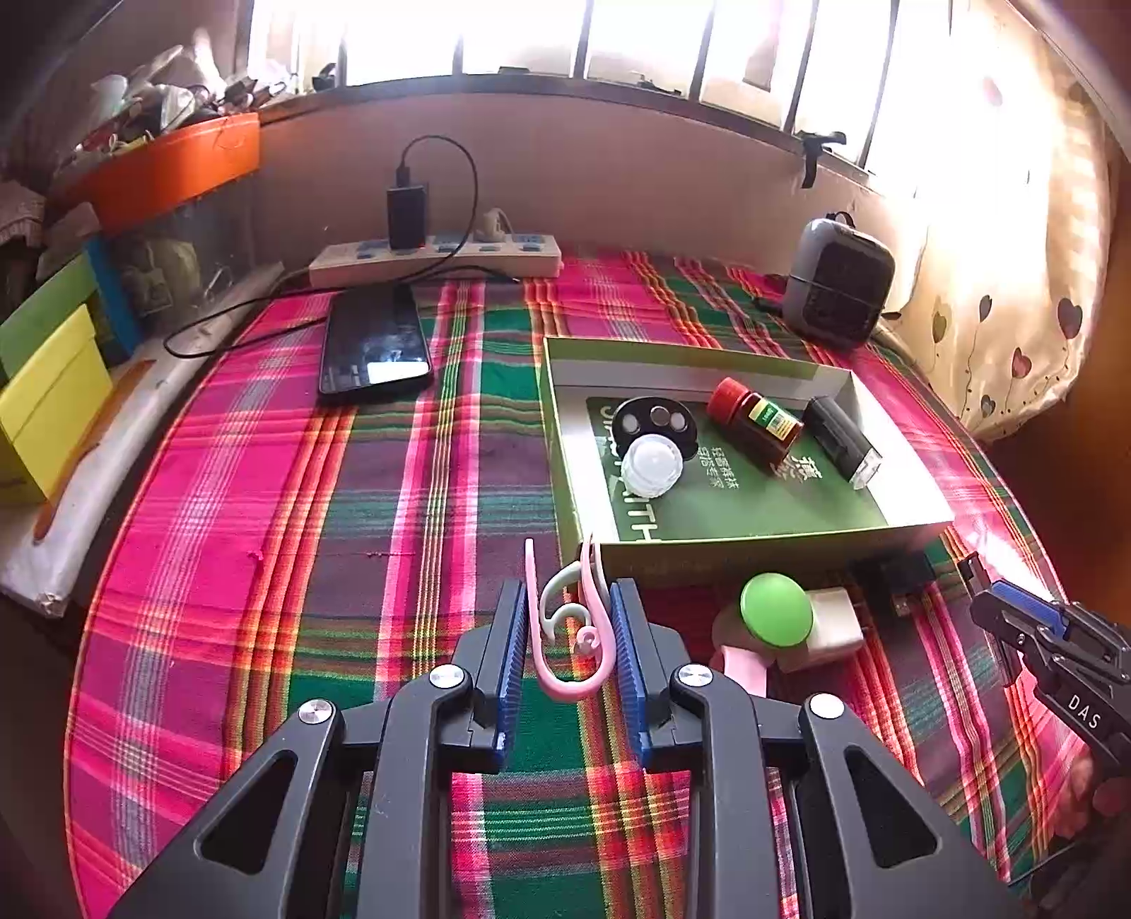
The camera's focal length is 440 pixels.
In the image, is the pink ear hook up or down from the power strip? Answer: down
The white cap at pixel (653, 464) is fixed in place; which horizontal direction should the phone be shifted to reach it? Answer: right
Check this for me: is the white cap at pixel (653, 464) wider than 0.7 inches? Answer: yes
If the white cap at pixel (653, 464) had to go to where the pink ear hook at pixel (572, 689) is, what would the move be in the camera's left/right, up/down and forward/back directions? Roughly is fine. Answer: left by 2 inches, down by 3 inches, back by 4 inches
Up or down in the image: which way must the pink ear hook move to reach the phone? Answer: up
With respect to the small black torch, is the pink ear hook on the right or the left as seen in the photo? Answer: left
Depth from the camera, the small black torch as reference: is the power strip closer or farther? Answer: farther
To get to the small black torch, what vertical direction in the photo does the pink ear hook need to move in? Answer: up
